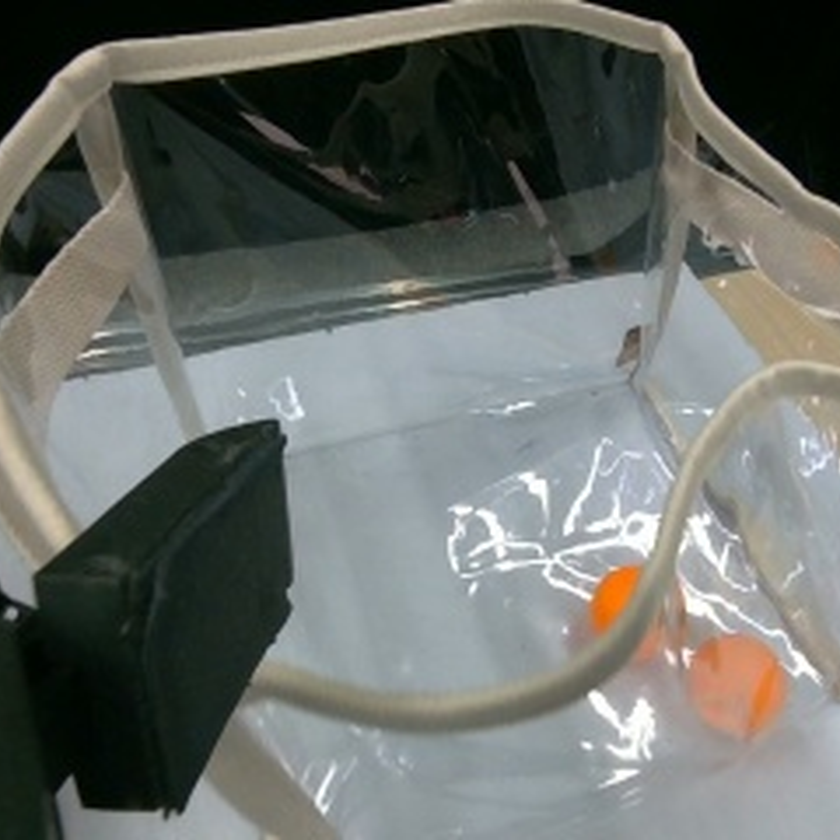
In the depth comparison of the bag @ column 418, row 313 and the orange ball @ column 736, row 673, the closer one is the orange ball.
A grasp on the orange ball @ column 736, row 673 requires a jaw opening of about 4.2 centimeters.
